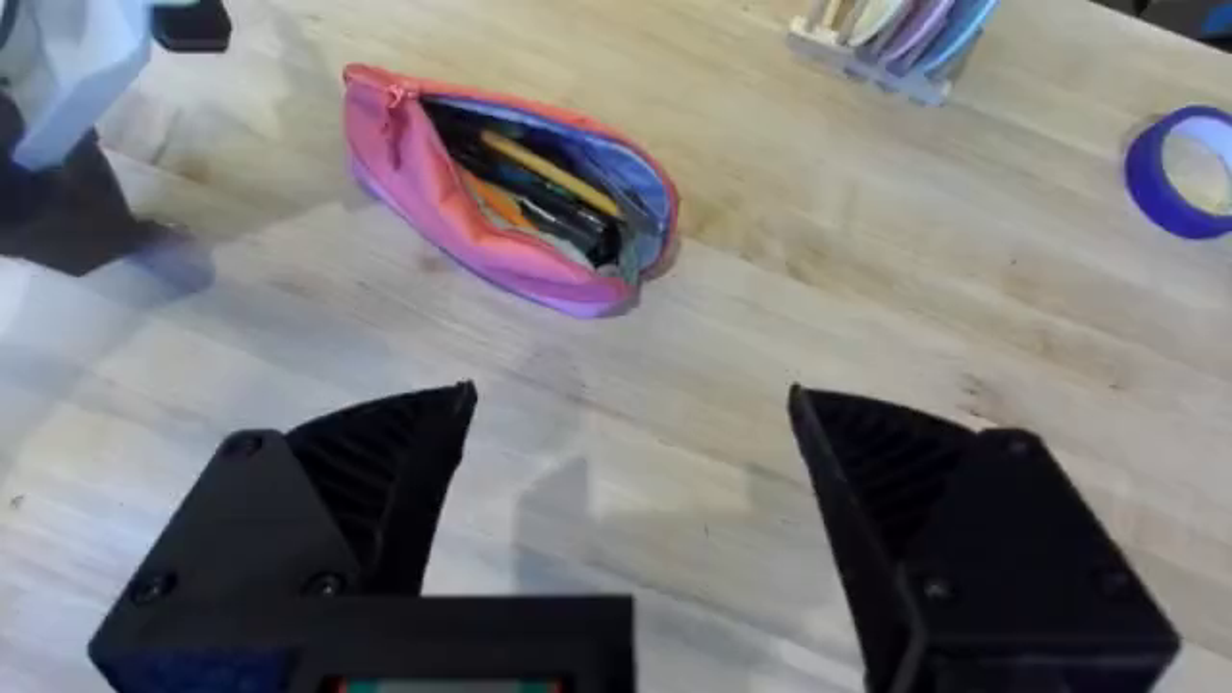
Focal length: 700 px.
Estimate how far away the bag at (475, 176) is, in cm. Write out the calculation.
Physical size ≈ 21.8 cm
Edge pixels: (346, 128), (674, 251)
Size in pixels = √((674 − 346)² + (251 − 128)²) = 350 px
Depth = focal length × physical size ÷ size in pixels = 700 × 21.8 ÷ 350 = 43.6 cm
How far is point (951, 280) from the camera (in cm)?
49.9
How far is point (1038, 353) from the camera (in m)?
0.49
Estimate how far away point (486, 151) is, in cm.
45.2
